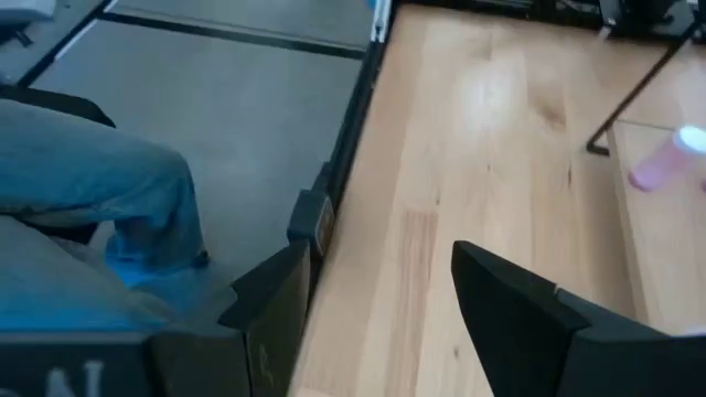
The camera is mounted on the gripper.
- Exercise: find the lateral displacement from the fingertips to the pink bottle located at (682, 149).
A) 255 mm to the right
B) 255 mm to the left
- A)
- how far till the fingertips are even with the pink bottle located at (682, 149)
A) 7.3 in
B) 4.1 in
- A)
